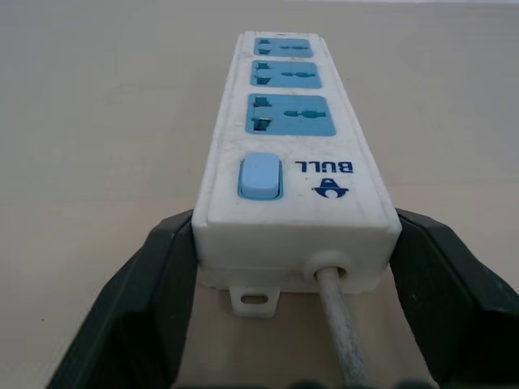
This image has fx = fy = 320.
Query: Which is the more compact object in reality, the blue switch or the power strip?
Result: blue switch
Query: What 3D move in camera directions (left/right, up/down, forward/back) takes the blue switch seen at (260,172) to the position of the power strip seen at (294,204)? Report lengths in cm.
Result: 0.9 to the right, 0.9 down, 0.4 back
